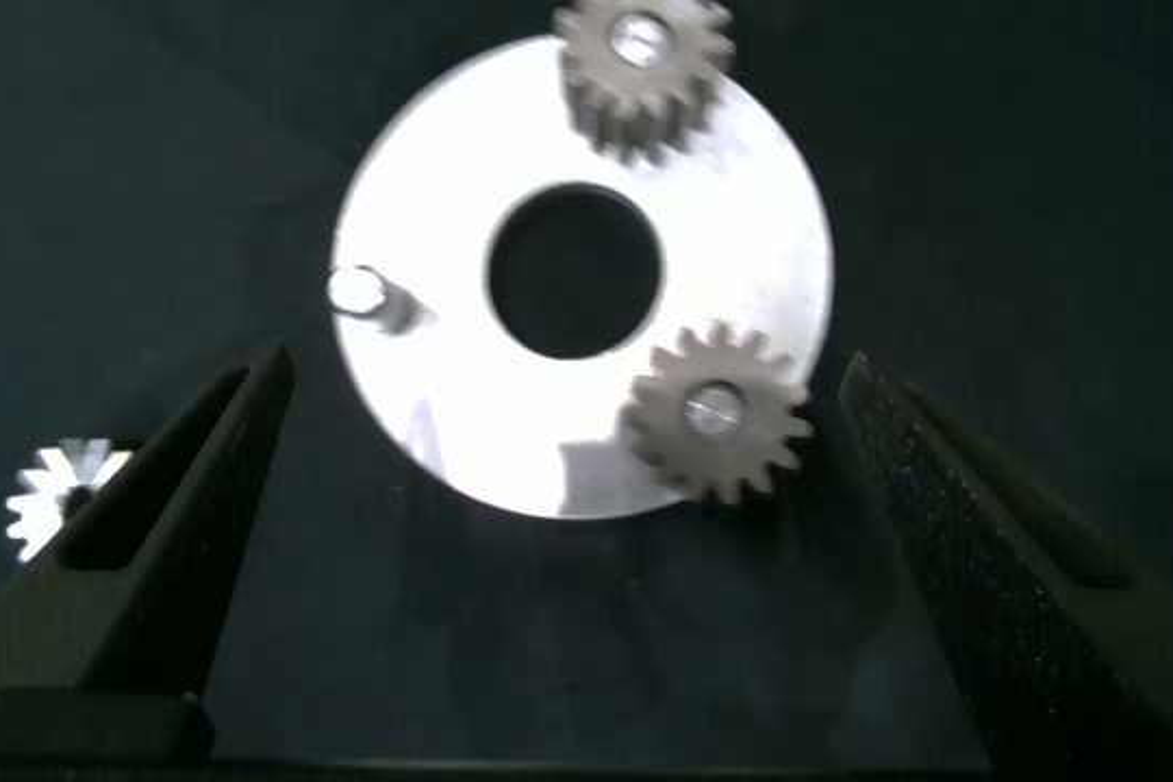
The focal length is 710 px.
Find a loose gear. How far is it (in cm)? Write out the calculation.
Pixel: (57, 498)
Edges: (7, 531), (99, 439)
Span in the image = √((99 − 7)² + (531 − 439)²) = 130 px
Actual span ≈ 3.7 cm
Distance = focal length × actual span / span in the image = 710 × 3.7 / 130 = 20.2 cm
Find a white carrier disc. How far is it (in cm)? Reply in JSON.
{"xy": [446, 196], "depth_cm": 20.3}
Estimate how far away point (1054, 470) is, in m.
0.185
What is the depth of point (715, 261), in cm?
19.1
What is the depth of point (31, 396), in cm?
22.5
